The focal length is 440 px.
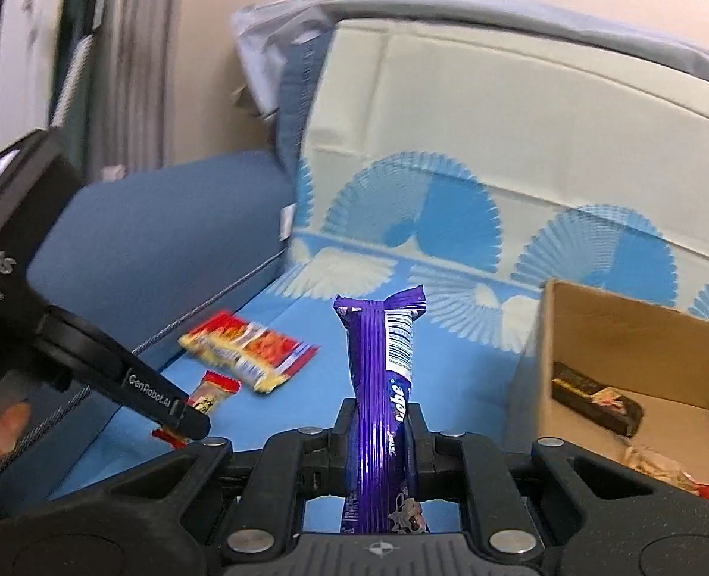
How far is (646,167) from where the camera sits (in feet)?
1.824

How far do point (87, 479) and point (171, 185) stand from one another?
13.35 inches

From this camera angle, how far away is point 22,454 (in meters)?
0.241

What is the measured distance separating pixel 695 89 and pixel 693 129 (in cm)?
7.4

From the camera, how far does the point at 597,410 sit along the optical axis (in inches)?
14.08

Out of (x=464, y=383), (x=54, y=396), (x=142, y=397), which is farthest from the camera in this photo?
(x=464, y=383)

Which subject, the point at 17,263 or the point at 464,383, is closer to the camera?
the point at 17,263

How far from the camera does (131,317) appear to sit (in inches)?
15.17

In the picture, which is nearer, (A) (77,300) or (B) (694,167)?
(A) (77,300)

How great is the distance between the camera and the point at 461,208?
65.1 centimetres

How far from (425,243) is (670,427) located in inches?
17.34

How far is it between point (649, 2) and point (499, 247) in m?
0.588

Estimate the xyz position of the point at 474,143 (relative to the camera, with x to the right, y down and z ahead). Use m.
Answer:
(0.179, -0.220, 0.630)

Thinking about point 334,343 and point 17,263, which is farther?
point 334,343

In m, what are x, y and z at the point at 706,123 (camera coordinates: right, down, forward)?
(0.555, -0.275, 0.509)

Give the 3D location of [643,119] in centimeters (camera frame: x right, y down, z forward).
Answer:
(43.9, -26.8, 54.5)

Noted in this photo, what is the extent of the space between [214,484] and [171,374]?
0.396m

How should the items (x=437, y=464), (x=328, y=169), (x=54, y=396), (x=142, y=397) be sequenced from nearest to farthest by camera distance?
(x=437, y=464), (x=142, y=397), (x=54, y=396), (x=328, y=169)

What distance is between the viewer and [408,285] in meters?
0.669

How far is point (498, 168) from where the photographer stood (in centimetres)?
62.6

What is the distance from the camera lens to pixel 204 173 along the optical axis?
1.838 feet

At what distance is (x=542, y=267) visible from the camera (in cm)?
63.0

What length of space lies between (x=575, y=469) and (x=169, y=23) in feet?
3.795
